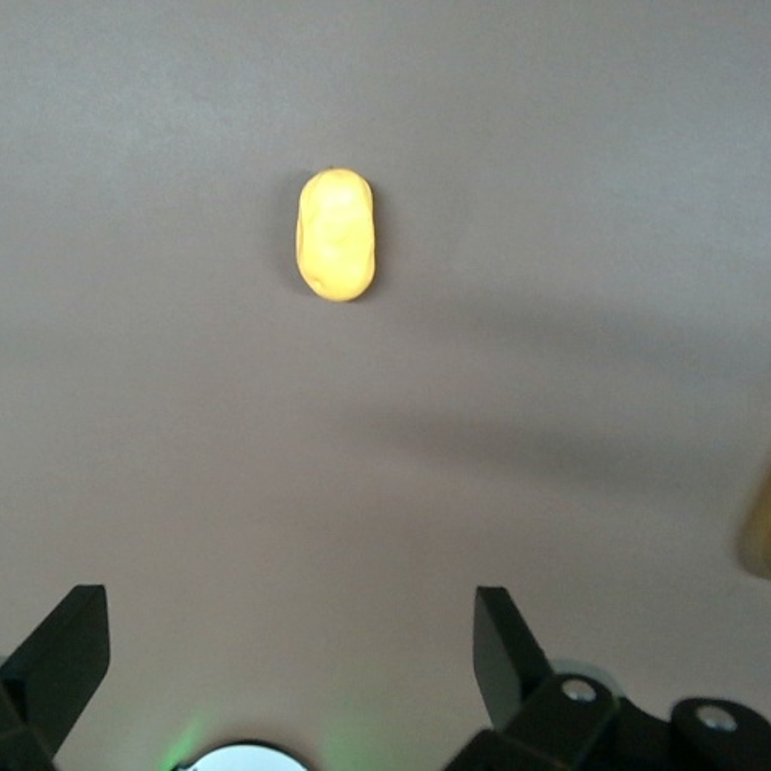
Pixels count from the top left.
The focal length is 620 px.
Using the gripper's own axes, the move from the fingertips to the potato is 1.6 centimeters right, 14.4 centimeters up and 26.1 centimeters forward.
